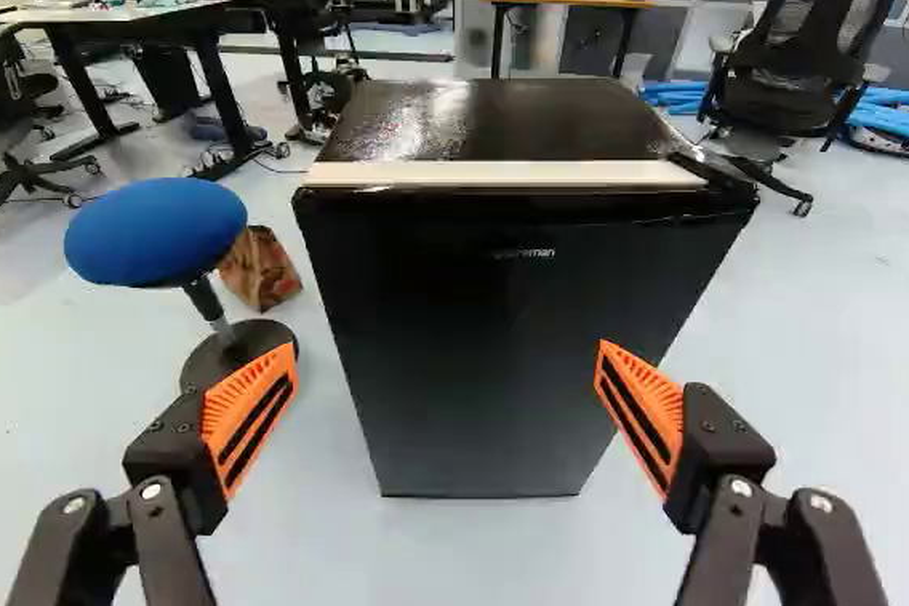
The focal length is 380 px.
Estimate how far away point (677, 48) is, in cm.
266.3
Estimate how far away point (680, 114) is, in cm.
259.7
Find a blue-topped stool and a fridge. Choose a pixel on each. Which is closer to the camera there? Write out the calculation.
Blue-topped stool: at (154, 229), depth ≈ 68.4 cm
Fridge: at (493, 336), depth ≈ 50.2 cm
Comparison: 50.2 < 68.4
Closer: fridge
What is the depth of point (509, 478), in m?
0.82
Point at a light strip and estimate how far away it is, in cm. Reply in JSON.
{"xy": [509, 171], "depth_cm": 41.6}
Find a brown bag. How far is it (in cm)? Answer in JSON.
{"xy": [261, 272], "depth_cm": 123.5}
